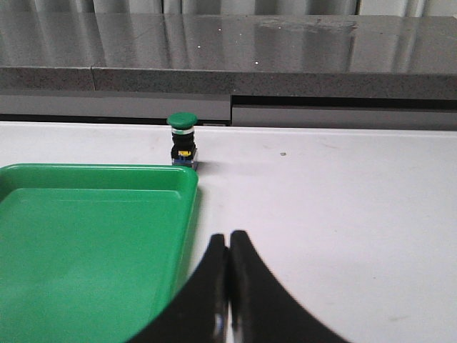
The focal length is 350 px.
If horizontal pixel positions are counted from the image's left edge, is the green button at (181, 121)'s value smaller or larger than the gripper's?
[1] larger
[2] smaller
2
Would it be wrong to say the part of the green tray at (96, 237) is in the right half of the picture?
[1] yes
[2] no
1
